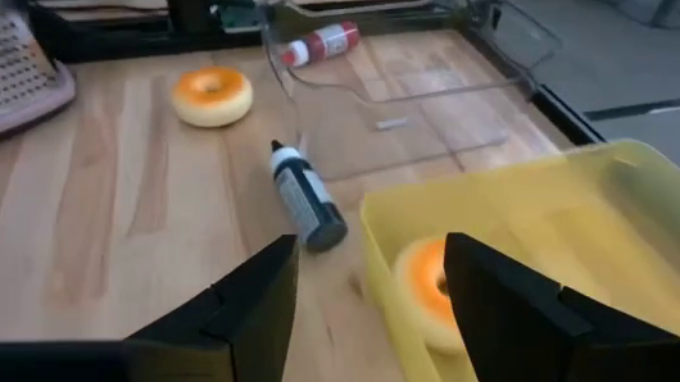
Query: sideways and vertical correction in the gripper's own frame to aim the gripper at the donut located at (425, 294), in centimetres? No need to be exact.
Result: right 4, down 11
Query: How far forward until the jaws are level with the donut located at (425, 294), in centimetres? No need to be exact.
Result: 14
